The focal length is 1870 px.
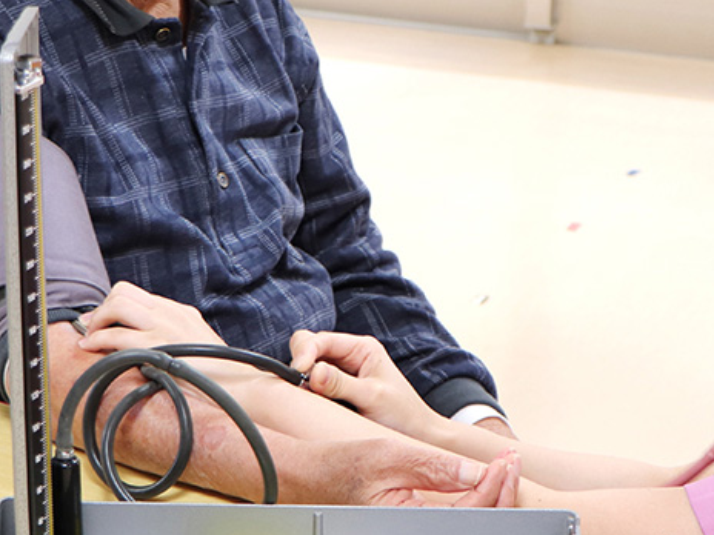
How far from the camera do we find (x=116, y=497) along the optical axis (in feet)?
4.16

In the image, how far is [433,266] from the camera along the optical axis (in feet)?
10.9

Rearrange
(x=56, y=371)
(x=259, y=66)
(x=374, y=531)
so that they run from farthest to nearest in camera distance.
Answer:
(x=259, y=66), (x=56, y=371), (x=374, y=531)

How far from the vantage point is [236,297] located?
167 centimetres

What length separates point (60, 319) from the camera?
1.43 metres

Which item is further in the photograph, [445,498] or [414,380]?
[414,380]

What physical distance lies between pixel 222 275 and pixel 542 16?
3.17 meters

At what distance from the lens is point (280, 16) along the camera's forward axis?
71.6 inches

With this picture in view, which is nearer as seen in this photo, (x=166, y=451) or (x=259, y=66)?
(x=166, y=451)

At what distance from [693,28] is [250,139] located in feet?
10.00

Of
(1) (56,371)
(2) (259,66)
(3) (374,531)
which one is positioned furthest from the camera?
(2) (259,66)

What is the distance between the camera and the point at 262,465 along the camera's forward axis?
1235mm

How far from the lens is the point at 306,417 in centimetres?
138

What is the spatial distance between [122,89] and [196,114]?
0.23ft

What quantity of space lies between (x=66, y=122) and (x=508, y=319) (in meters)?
1.68

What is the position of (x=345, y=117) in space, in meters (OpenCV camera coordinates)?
(-0.02, -0.33, 4.09)

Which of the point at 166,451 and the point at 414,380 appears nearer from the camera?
the point at 166,451

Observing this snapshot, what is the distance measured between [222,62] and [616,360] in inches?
56.1

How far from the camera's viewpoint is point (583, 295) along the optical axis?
3240 mm

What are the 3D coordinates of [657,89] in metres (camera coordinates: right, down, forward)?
(0.70, -0.42, 4.34)

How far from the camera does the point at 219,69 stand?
1716mm

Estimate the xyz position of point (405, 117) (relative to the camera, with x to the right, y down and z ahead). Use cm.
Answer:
(11, -33, 410)

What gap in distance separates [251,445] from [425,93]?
10.0 ft
